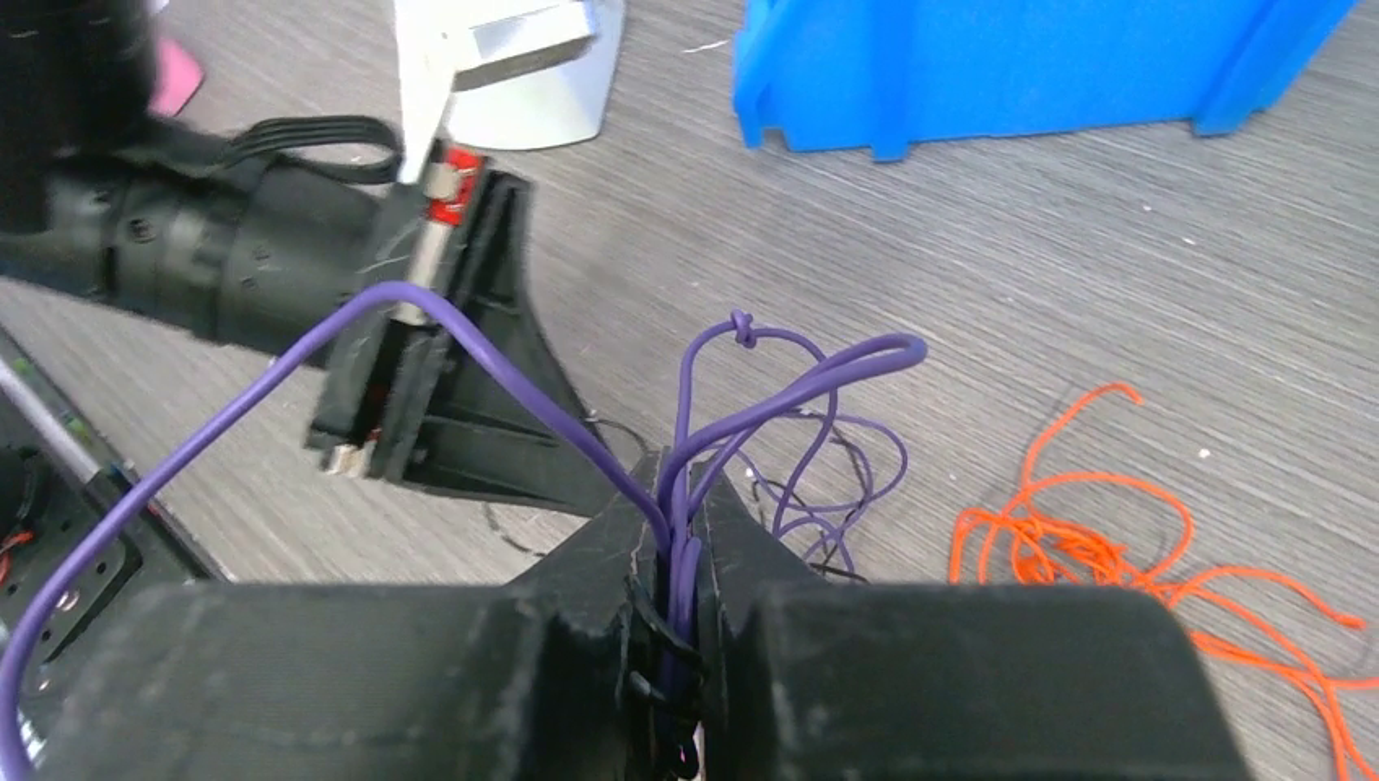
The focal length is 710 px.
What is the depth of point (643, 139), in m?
0.376
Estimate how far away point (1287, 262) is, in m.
0.278
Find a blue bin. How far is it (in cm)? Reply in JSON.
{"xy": [883, 74], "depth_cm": 28.3}
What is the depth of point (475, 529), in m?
0.325
